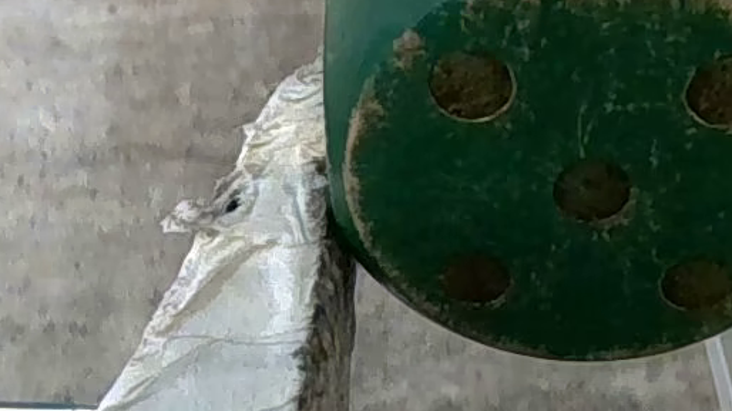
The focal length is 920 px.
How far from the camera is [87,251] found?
849 mm

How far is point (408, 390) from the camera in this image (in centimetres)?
73.9

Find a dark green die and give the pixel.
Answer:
(600, 68)

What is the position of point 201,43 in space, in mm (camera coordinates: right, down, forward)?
(-166, -165, 939)

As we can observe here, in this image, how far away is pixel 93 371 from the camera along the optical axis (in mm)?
793

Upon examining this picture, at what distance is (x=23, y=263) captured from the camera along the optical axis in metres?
0.854

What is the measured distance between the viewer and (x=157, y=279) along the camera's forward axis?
0.822 metres

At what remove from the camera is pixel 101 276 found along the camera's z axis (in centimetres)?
83.4

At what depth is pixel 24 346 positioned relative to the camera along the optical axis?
815 mm

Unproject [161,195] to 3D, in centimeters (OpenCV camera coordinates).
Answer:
(-18.5, -1.0, 86.2)

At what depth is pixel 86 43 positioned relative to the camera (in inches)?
37.89
